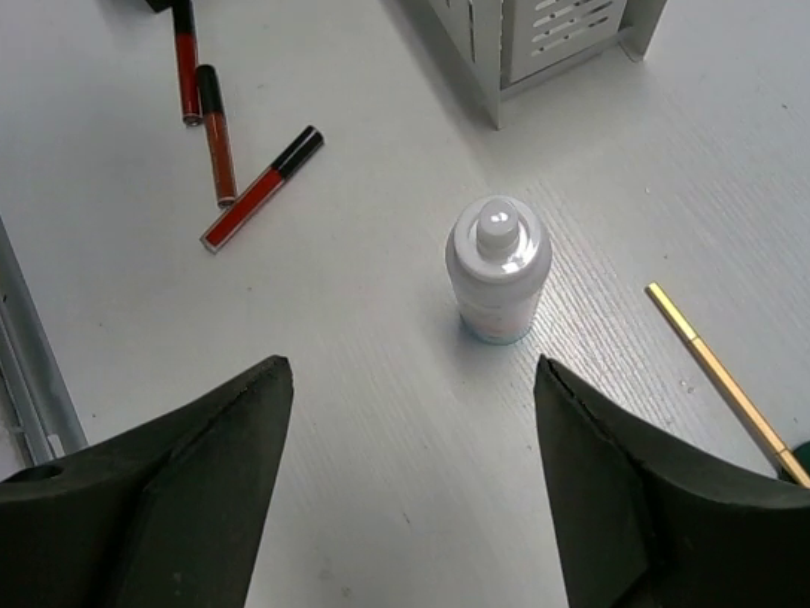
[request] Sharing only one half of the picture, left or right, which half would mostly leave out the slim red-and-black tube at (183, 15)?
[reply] Right
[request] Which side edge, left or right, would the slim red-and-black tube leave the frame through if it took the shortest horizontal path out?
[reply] Left
